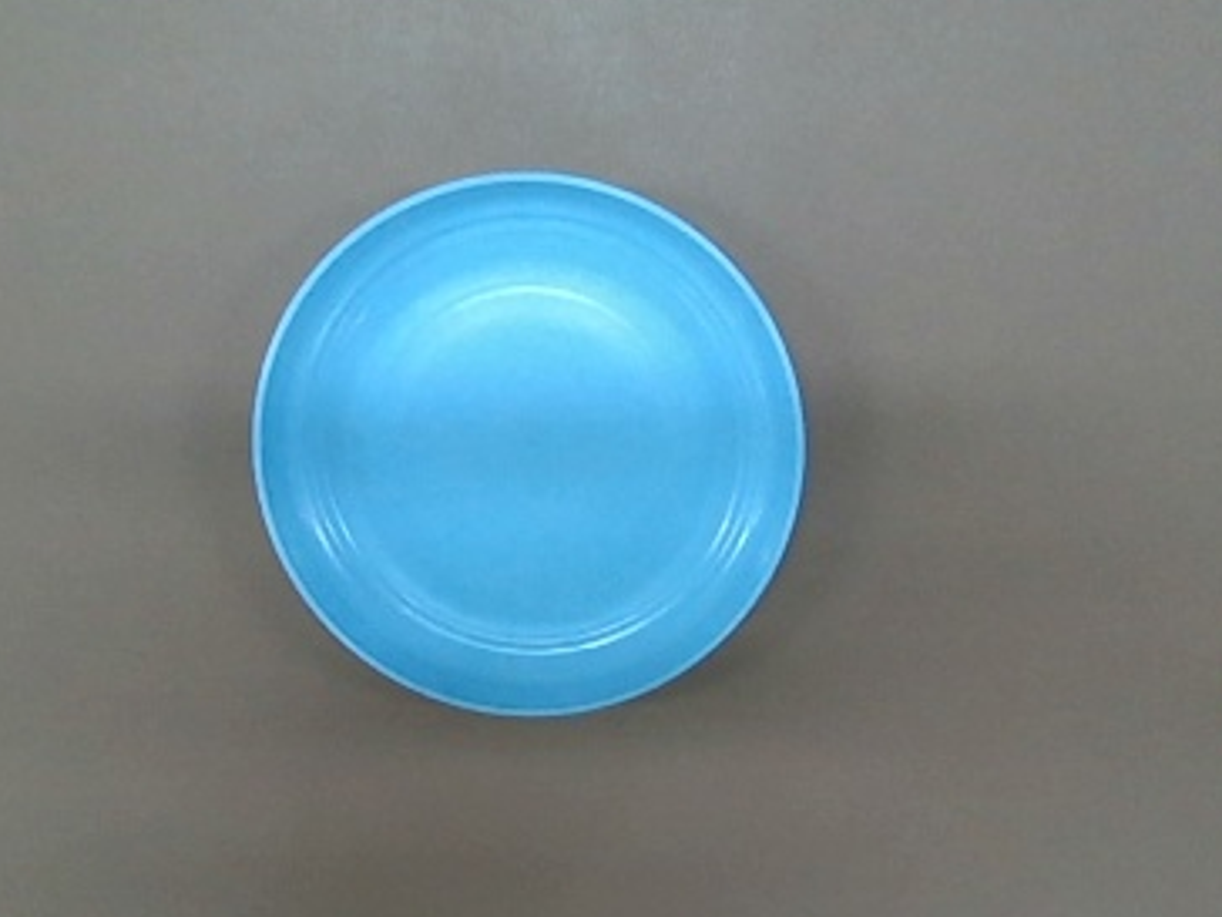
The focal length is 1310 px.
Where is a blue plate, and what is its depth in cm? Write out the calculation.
Location: (528, 408)
Endpoints: (256, 443), (804, 443)
Span in pixels = 804 - 256 = 548 px
Physical span ≈ 19.8 cm
Depth = focal length × physical span / span in pixels = 1310 × 19.8 / 548 = 47.3 cm
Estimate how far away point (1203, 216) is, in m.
0.466
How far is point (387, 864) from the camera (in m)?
0.543
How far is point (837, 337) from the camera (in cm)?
47.9
